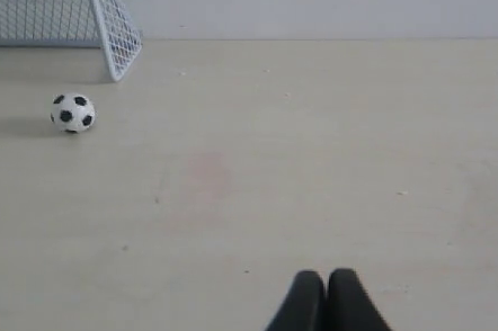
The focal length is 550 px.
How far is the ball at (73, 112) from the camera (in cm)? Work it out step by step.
True size ≈ 3.3 cm
Edges: (73, 94), (73, 132)
Size in pixels = 132 - 94 = 38 px
Distance = focal length × true size / size in pixels = 550 × 3.3 / 38 = 47.8 cm
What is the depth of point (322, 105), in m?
0.537
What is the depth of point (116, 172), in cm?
44.3
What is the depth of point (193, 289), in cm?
34.1
